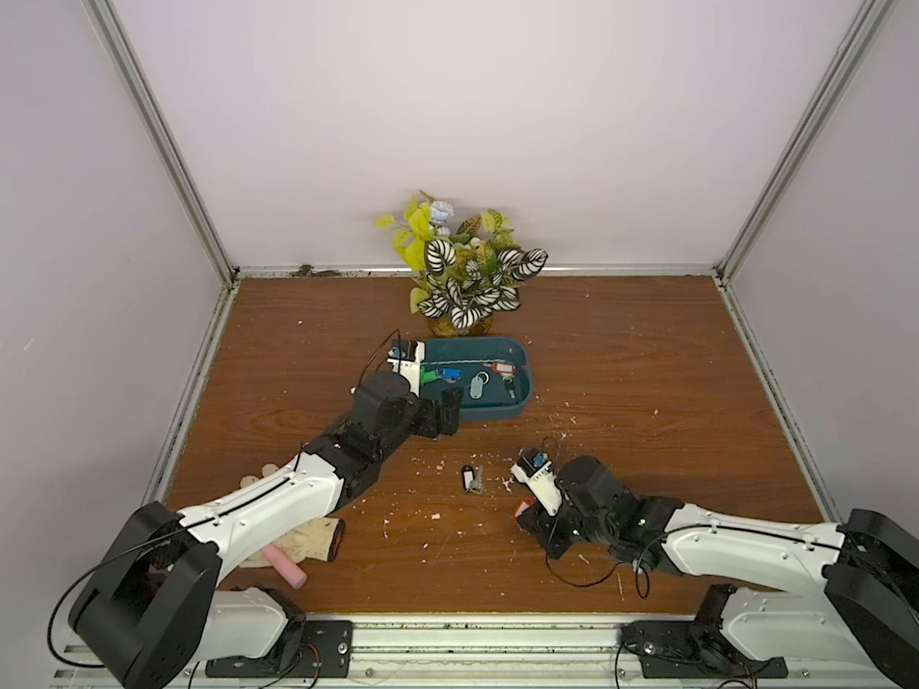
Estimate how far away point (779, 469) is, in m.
0.939
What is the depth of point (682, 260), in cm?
127.3
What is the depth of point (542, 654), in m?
0.761
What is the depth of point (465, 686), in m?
0.729
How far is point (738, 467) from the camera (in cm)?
94.0
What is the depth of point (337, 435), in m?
0.684
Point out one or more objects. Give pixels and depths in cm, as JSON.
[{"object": "black tag key", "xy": [471, 479], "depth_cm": 91.3}]
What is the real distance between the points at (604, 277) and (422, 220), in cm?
51.1
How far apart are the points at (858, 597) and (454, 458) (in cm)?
61.0
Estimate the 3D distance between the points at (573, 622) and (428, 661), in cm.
22.1
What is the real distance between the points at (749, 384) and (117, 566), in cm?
110.2
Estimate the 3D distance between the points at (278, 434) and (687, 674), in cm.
74.4
